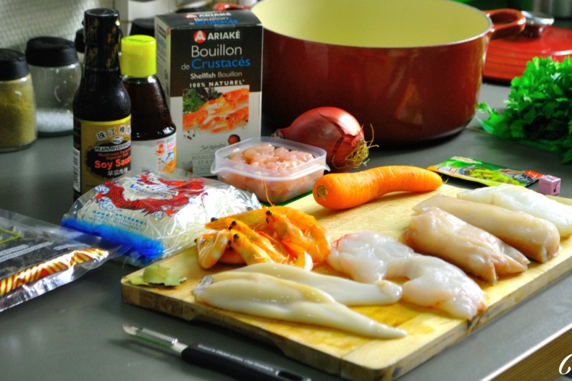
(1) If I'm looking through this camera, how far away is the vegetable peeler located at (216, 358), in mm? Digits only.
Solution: 976
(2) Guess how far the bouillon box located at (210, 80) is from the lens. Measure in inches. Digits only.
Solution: 49.2
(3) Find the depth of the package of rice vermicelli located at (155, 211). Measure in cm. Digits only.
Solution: 112.7
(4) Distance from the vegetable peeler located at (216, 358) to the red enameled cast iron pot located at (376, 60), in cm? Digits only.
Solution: 42.4
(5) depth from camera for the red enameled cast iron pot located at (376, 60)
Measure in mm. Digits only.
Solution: 1318
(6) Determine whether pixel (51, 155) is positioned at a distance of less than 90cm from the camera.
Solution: no
